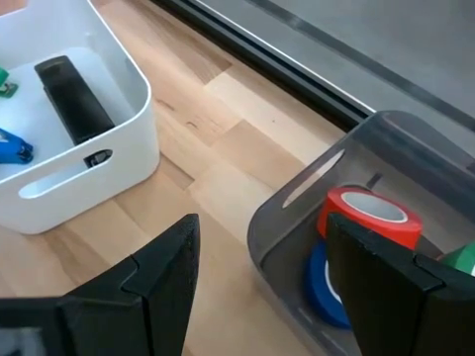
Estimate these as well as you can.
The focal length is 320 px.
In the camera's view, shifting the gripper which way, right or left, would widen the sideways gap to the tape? left
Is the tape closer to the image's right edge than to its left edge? yes
